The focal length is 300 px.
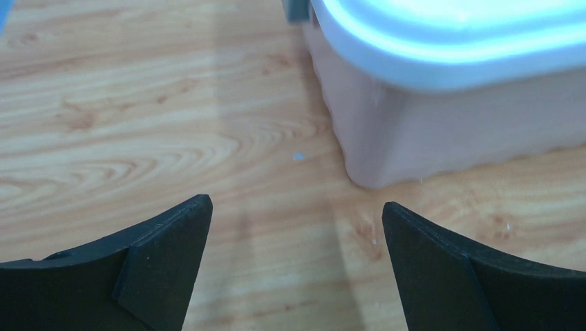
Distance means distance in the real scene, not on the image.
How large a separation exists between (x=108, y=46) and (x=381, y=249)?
1.061 ft

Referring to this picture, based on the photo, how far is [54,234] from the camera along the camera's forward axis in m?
0.211

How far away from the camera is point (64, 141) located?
0.248 meters

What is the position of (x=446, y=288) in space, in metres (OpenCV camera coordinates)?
(0.043, 0.035, 0.087)

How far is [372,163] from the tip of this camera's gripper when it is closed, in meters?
0.057

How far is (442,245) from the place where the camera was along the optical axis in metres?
0.090

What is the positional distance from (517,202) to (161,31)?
1.165ft

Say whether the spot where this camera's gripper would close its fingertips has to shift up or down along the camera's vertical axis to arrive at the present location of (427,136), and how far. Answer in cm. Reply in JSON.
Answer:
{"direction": "up", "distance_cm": 3.5}

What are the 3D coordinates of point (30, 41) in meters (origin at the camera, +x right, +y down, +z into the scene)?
(-0.280, -0.133, 0.309)

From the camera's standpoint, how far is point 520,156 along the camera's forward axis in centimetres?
22.0

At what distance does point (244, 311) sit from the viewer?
18.3 centimetres

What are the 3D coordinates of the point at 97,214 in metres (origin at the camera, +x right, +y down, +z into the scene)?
(-0.147, 0.034, 0.216)

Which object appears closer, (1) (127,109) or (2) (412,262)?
(2) (412,262)

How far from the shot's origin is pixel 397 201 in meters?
0.212

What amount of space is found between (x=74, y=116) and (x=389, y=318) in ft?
0.977

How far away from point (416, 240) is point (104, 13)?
0.392m

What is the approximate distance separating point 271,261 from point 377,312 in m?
0.073

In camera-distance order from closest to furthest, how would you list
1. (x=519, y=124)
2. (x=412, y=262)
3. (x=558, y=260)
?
(x=412, y=262) < (x=519, y=124) < (x=558, y=260)

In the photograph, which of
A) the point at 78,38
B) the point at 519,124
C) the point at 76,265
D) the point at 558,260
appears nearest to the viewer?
the point at 76,265

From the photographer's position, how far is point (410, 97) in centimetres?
11.7

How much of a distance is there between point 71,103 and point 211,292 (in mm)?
218

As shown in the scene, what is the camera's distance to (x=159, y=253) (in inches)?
3.80

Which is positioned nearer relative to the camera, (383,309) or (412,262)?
(412,262)

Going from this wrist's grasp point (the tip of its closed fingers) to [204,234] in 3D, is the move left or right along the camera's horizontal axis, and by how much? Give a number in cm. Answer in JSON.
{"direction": "left", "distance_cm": 4.4}

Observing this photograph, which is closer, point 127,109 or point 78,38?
point 127,109

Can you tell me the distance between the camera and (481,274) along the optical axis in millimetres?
70

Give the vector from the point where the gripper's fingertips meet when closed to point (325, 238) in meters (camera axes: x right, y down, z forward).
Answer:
(0.019, 0.029, 0.053)
